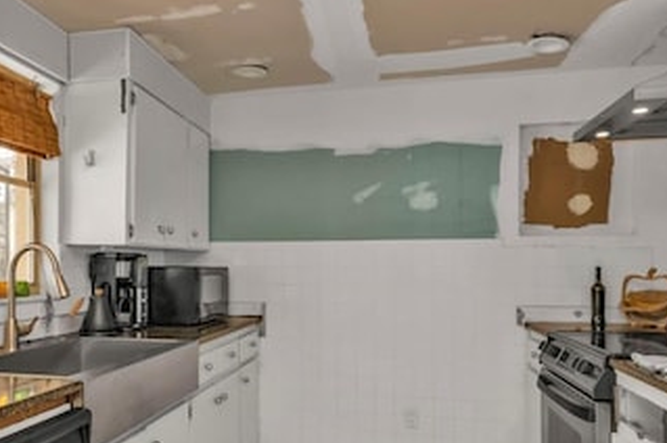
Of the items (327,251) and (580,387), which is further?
(327,251)

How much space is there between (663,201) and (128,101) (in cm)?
280

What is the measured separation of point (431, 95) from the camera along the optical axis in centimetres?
383

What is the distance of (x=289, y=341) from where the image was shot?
377 cm

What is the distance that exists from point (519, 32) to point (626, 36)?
507 millimetres

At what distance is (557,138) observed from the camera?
12.4 feet

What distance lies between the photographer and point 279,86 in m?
3.82

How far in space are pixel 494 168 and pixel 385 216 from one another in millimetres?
645

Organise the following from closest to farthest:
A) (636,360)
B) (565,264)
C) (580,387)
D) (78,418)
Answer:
1. (78,418)
2. (636,360)
3. (580,387)
4. (565,264)

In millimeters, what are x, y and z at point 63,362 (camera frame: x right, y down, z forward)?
(-1102, 573, 2356)

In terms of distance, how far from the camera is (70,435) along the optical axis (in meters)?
1.40

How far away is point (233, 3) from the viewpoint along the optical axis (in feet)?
8.51

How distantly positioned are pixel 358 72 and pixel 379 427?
204 cm

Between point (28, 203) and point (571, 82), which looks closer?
point (28, 203)

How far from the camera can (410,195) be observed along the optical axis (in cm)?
381

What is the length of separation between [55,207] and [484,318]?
7.85 feet

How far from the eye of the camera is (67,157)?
8.86ft

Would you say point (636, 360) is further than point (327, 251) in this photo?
No

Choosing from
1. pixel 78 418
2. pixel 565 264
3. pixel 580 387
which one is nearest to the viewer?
pixel 78 418

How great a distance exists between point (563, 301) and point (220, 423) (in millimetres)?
1990

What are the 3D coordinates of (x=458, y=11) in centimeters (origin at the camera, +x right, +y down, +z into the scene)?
(49, -86, 285)

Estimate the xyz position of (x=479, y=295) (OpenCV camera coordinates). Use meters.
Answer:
(0.80, 0.44, 3.68)

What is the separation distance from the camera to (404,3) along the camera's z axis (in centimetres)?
273
